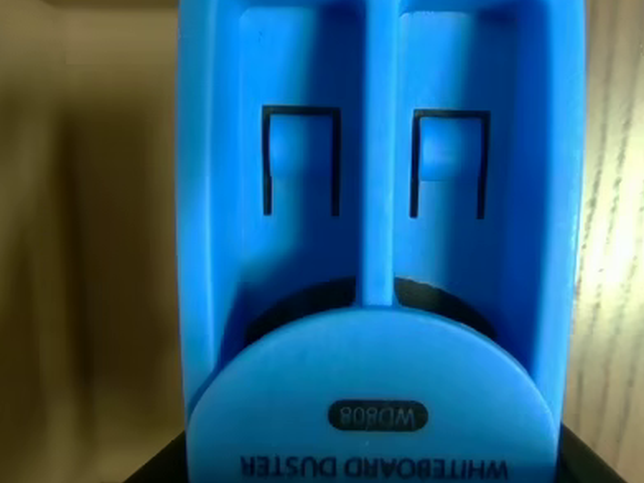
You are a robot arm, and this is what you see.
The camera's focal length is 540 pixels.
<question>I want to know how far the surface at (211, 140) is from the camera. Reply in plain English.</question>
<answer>Approximately 6.7 cm.</answer>
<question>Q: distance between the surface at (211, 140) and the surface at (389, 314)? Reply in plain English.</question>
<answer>3.0 cm</answer>
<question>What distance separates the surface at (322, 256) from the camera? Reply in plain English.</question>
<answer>Roughly 7.4 cm from the viewpoint.</answer>
